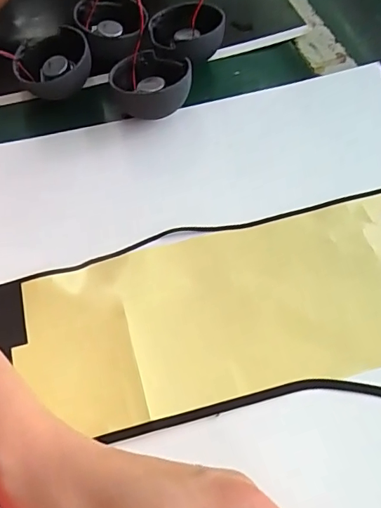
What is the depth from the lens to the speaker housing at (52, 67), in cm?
39.7
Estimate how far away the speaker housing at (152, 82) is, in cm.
38.2
